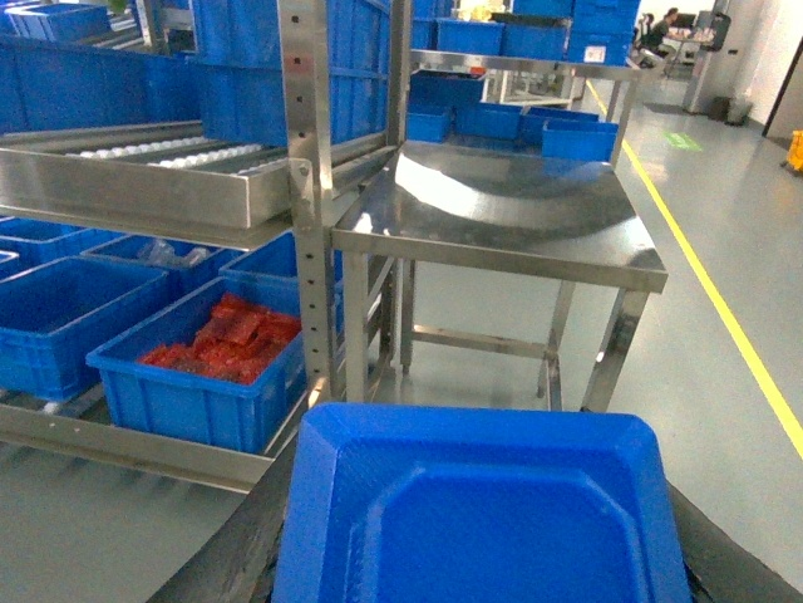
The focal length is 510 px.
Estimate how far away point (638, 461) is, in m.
0.066
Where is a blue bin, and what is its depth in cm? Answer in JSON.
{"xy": [419, 503], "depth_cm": 6.3}
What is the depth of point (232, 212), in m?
0.680
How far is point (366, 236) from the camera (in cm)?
85.2
